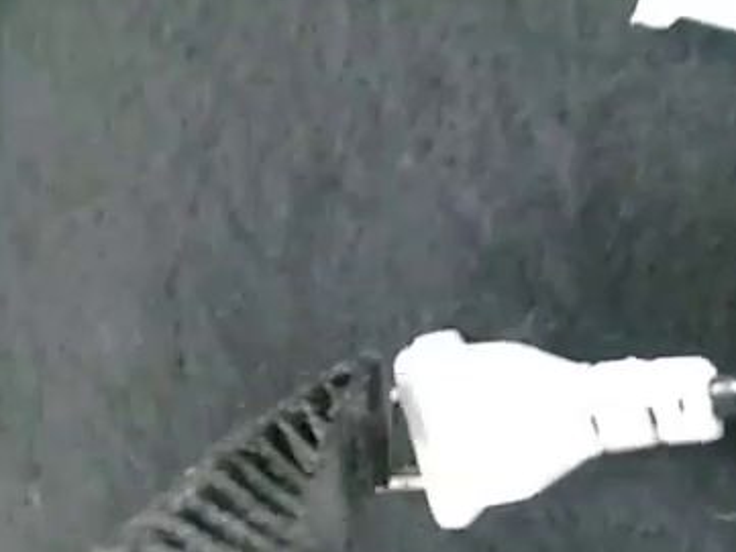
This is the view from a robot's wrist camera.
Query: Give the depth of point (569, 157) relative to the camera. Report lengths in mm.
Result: 113 mm
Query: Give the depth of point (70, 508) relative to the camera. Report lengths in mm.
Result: 156 mm
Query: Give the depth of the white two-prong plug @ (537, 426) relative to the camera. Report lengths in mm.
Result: 112 mm
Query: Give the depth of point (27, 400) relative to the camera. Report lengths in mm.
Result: 156 mm
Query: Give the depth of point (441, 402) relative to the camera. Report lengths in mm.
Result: 114 mm
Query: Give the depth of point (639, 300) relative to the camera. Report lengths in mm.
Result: 113 mm
